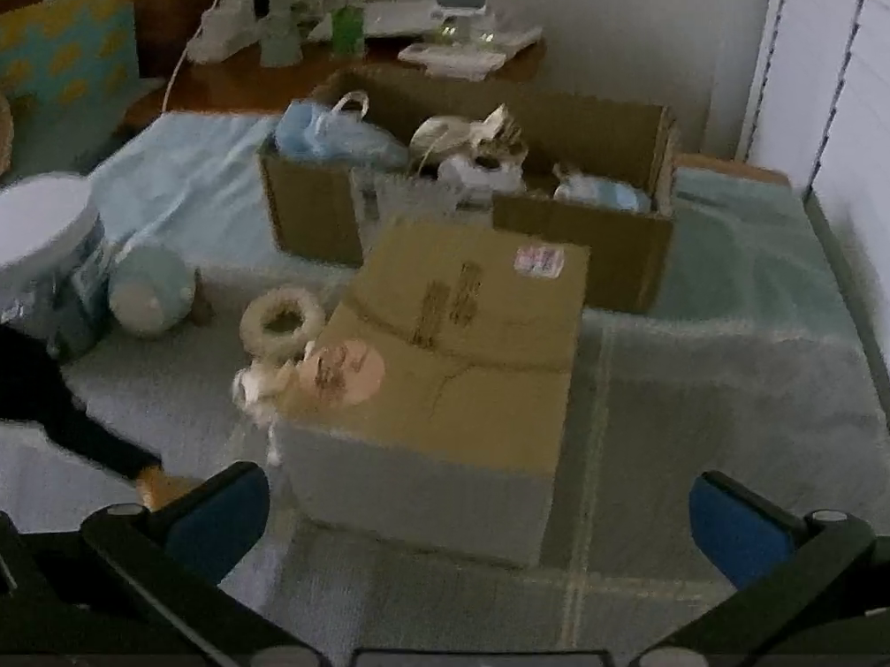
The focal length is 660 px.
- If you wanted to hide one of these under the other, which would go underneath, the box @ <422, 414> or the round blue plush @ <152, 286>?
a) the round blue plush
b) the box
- a
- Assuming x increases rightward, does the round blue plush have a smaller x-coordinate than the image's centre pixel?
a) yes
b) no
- a
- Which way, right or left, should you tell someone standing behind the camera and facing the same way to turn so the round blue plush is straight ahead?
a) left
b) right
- a
